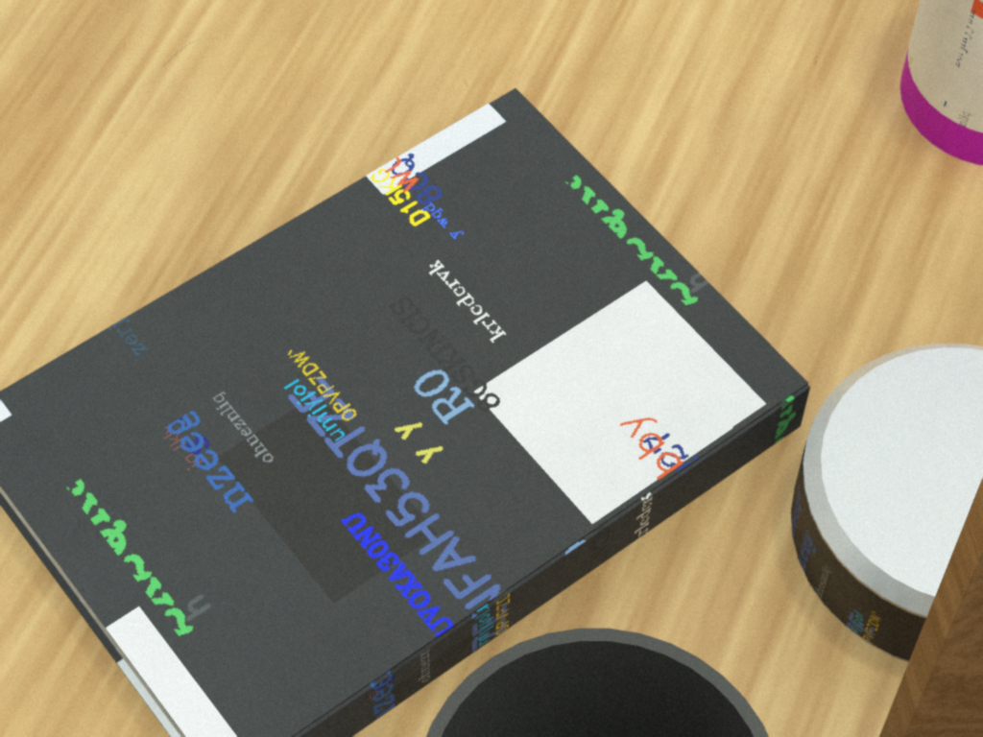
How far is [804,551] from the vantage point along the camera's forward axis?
57.9cm

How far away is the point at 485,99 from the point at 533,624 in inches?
7.09

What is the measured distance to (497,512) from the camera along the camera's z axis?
0.574 meters

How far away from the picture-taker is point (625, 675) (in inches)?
18.70

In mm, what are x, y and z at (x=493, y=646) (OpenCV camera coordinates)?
(1, 73, 577)

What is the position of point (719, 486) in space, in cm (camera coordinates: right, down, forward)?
(6.3, 3.2, 60.4)

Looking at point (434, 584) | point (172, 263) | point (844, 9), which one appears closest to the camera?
point (434, 584)

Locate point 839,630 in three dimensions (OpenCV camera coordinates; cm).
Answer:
(9.2, 6.9, 58.1)

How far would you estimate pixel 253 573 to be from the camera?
0.564 metres

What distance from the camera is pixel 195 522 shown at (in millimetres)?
572

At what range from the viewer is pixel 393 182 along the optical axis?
0.632 meters

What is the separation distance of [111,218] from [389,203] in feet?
0.285

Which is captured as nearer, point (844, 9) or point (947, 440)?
point (947, 440)

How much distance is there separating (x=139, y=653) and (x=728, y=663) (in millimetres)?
153

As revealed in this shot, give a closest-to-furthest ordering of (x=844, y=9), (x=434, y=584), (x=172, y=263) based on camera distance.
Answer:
(x=434, y=584)
(x=172, y=263)
(x=844, y=9)

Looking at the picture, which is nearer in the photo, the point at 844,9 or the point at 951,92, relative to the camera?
the point at 951,92

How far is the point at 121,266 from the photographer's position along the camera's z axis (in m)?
0.642

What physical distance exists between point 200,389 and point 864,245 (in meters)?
0.202

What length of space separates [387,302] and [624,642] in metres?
0.173

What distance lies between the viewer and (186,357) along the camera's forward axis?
1.966 feet

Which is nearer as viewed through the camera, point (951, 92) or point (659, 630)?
point (659, 630)

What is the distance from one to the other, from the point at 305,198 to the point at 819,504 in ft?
0.620

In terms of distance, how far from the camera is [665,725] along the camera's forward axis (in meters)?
0.484
